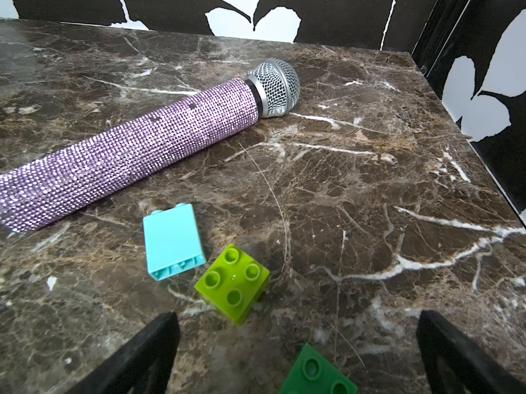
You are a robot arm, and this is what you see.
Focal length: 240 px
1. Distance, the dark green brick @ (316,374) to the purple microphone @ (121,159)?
roughly 18 cm
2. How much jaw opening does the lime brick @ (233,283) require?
Close to 3 cm.
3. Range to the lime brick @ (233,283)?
14 cm or so.
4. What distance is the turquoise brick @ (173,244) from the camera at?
Roughly 16 cm.
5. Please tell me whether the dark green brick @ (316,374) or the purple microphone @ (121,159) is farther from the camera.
The purple microphone.
